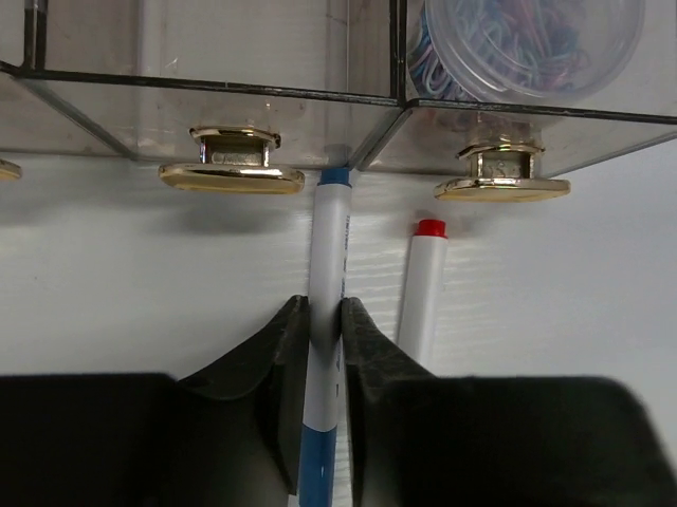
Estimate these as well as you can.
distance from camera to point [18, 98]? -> 9.2 cm
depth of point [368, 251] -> 15.7 cm
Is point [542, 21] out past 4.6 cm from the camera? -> yes
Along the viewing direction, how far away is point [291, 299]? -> 13.9 cm
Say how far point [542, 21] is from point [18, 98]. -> 13.1 cm
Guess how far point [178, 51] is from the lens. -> 14.7 cm
